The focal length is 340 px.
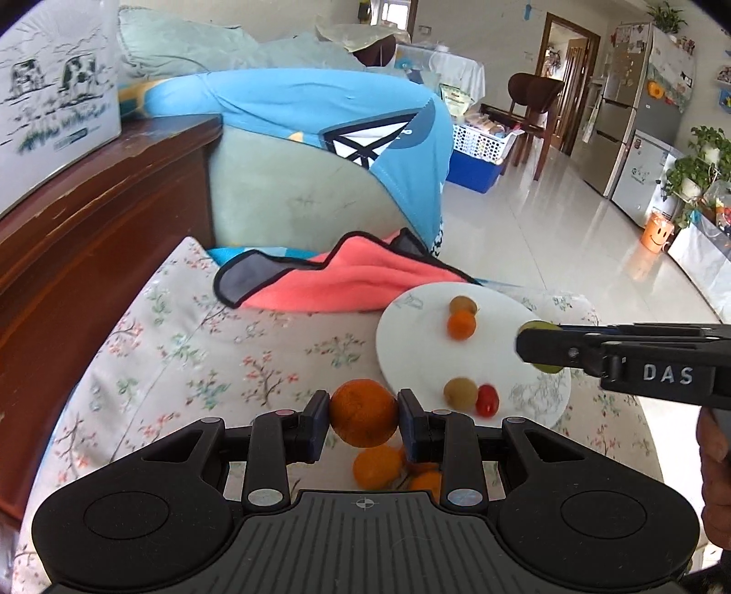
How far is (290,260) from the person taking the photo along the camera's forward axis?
39.9 centimetres

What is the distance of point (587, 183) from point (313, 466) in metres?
3.503

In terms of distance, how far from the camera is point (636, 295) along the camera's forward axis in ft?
3.906

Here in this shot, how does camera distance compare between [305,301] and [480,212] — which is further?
[480,212]

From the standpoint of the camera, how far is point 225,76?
0.330 m

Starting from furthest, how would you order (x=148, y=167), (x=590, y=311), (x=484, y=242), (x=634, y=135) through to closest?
(x=634, y=135) > (x=484, y=242) > (x=590, y=311) > (x=148, y=167)

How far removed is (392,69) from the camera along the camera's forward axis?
4.935 feet

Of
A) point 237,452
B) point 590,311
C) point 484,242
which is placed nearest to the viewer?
point 237,452

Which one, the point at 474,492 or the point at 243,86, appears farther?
the point at 243,86

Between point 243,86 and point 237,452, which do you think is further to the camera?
point 243,86

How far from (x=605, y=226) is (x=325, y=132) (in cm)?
218.8

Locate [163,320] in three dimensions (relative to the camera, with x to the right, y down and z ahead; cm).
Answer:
(-19.9, 0.4, 29.3)

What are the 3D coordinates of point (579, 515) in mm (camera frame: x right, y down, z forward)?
(41, 38, 48)

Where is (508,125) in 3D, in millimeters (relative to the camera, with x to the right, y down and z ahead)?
(909, -1222, 1804)

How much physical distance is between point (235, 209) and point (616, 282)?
1.540 meters

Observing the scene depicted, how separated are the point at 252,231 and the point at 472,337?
1.072 ft

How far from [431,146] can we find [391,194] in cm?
7.7

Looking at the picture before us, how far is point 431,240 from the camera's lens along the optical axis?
453 millimetres

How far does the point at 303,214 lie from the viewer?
43.2 centimetres

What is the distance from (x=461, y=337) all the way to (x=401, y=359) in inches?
2.77

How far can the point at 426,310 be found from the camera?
36.1 cm

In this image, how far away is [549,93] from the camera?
5.721 ft

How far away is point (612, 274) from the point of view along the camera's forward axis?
1.282 metres
